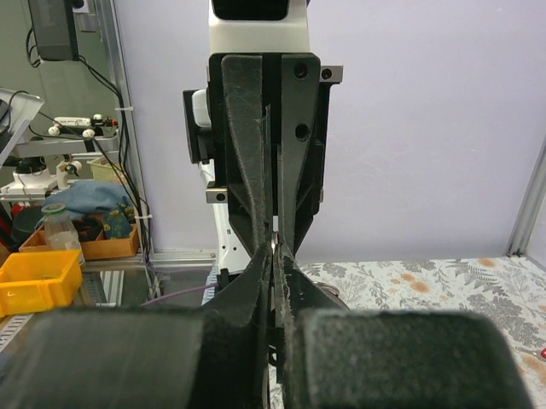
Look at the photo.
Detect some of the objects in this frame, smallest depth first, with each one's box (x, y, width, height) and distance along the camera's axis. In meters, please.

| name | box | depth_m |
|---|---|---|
| black monitor | [28, 0, 50, 61] | 0.524 |
| yellow plastic bin | [0, 251, 83, 66] | 0.630 |
| glass jar | [42, 204, 42, 63] | 0.743 |
| orange box | [19, 224, 121, 37] | 0.827 |
| blue cloth | [44, 181, 87, 38] | 0.969 |

